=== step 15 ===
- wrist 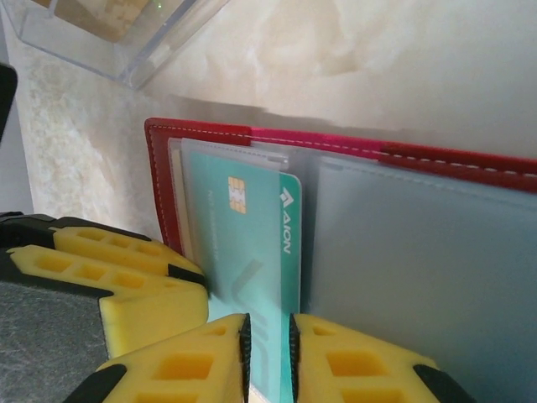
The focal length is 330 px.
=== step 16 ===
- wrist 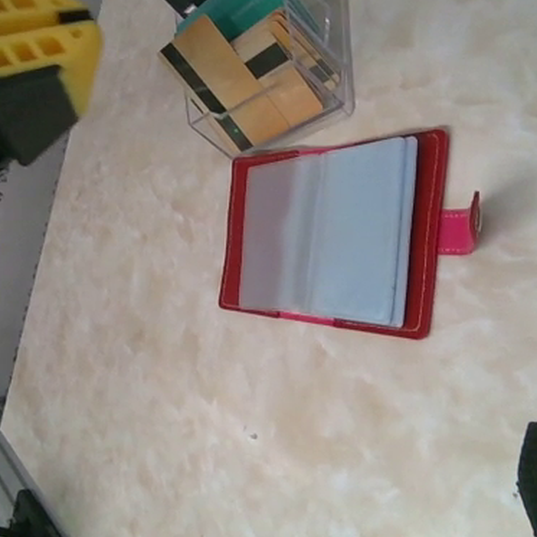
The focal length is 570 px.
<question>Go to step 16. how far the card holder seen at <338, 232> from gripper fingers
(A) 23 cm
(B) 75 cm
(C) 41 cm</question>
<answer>A</answer>
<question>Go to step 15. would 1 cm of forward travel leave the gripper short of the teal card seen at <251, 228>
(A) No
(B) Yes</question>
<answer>B</answer>
